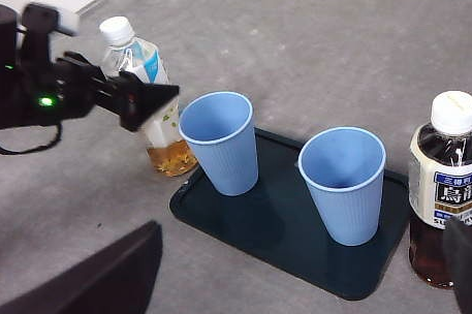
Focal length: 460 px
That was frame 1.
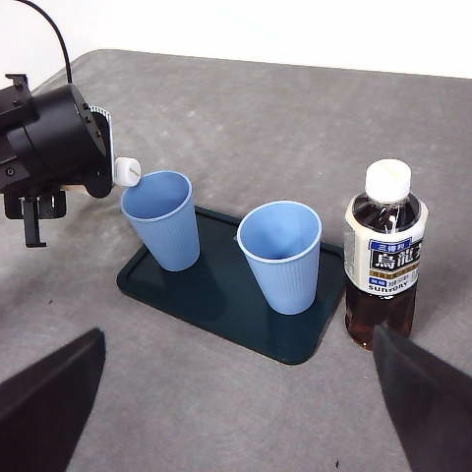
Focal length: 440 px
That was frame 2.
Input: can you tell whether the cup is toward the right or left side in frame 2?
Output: Left.
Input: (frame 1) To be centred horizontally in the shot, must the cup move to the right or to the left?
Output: Left.
